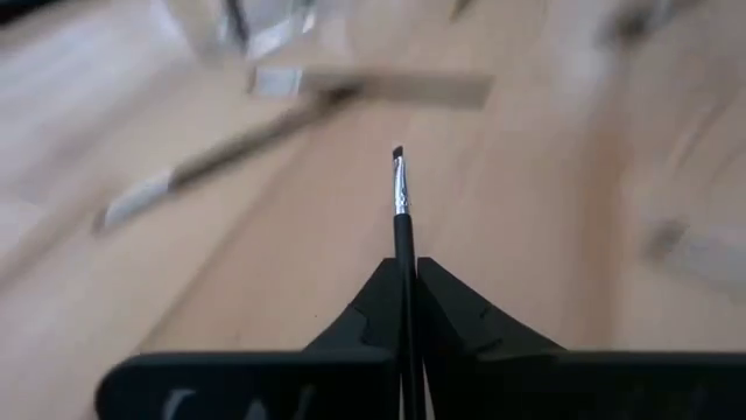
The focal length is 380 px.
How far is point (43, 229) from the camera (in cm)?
17.0
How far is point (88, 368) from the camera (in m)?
0.124
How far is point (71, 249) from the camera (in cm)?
16.0
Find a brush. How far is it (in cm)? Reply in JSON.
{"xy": [177, 179], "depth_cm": 18.2}
